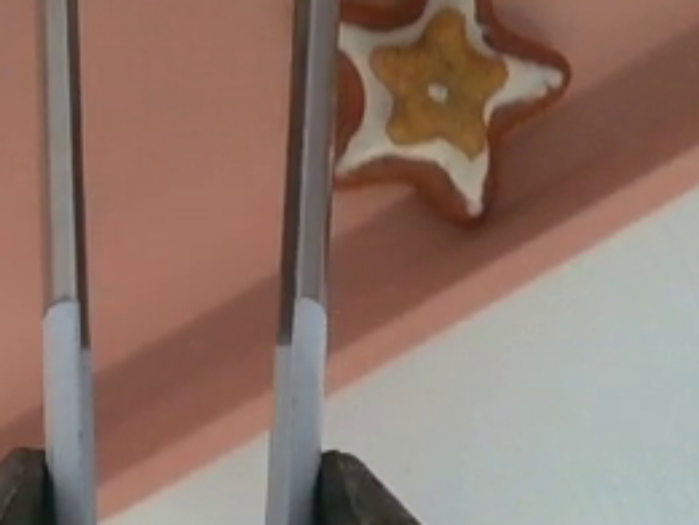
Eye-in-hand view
### Which is the closer of the two, the spot at pixel (x=419, y=387) or the spot at pixel (x=220, y=395)?
spot at pixel (x=220, y=395)

### Let me know the depth of the spot at pixel (x=464, y=210). (Unit: mm)
228

### how far away is the spot at pixel (x=357, y=507) from the camera in this shot
(Unit: mm)
119

### Does the spot at pixel (x=215, y=20) fall at a range of less than 160 mm from the camera?
no

### distance from camera to the spot at pixel (x=113, y=389), in mm?
233

### please estimate depth for the spot at pixel (x=536, y=333)
(Unit: mm)
262

### Give the 3D distance separating the spot at pixel (x=357, y=507) and the spot at pixel (x=419, y=387). (Unit: mm)
142

